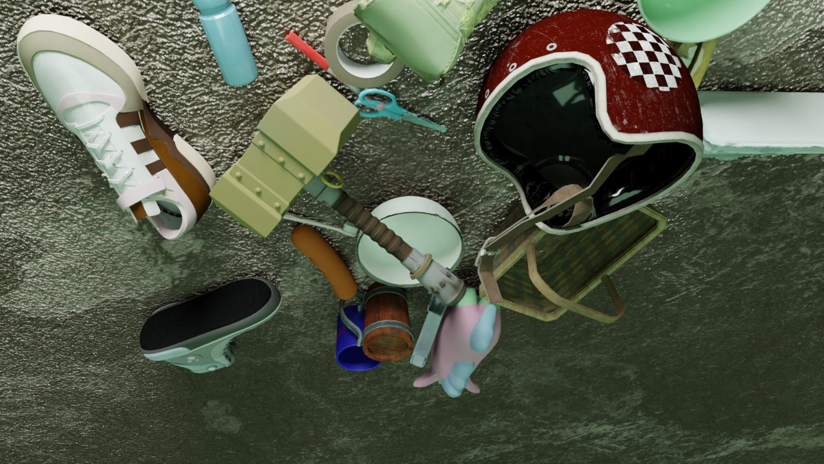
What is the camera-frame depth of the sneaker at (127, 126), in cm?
69.1
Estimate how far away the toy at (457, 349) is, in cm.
96.6
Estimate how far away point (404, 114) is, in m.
0.728
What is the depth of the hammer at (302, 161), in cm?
73.9
